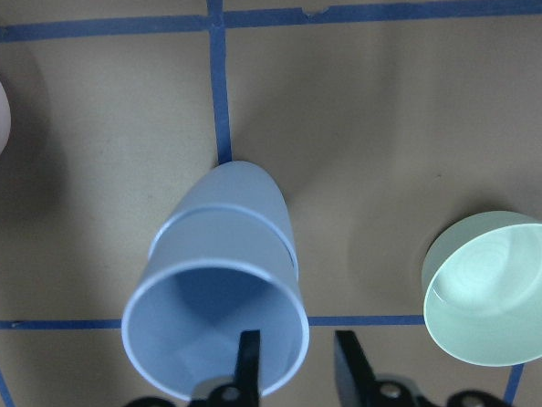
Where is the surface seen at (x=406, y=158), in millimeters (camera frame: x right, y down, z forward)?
(95, -32, 295)

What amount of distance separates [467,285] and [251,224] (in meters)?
0.221

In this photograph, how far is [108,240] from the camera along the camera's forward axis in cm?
33.0

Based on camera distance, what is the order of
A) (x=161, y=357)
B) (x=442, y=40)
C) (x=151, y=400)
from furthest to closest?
(x=442, y=40)
(x=161, y=357)
(x=151, y=400)

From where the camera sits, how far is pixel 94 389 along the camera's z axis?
398 mm

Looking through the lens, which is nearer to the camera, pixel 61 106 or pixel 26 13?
pixel 26 13

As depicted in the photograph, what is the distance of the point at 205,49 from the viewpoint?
26.9 cm

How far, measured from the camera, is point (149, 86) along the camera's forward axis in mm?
280

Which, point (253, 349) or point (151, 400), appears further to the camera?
point (253, 349)

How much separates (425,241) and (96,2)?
11.03 inches

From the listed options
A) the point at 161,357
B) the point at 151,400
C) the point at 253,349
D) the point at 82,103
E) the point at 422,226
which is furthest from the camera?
the point at 422,226

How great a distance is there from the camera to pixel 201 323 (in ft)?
0.722

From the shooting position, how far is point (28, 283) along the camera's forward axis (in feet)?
1.147

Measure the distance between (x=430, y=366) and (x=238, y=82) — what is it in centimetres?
29.2

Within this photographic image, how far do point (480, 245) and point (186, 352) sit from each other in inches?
9.23

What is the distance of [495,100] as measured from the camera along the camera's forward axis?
277 mm

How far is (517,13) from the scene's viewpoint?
255 millimetres

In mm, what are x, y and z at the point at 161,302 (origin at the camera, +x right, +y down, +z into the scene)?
(-54, 49, 207)

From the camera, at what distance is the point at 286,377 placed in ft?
0.590

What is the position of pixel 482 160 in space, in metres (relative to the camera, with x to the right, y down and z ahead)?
(0.147, -0.030, 0.294)

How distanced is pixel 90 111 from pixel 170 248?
15.7 cm

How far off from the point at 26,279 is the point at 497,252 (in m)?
0.378
